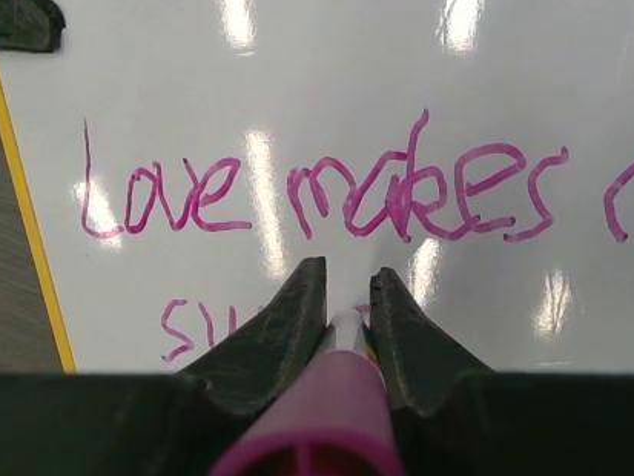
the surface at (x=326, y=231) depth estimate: 7.8 in
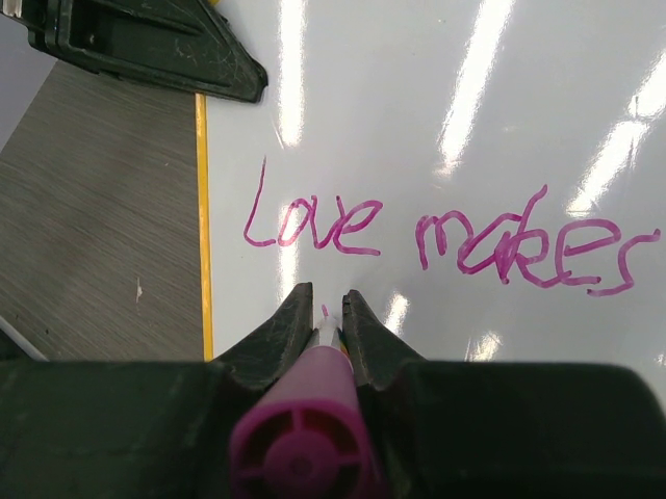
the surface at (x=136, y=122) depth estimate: 16.8 in
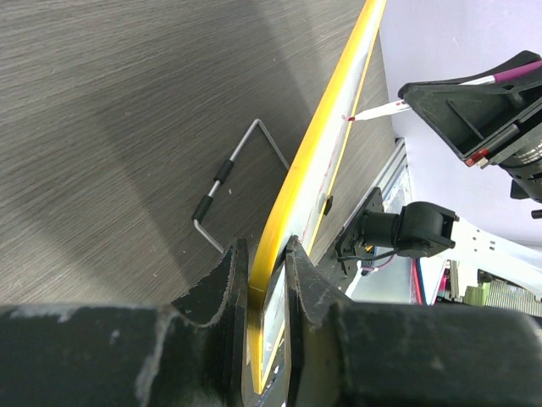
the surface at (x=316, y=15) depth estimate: 18.0 in
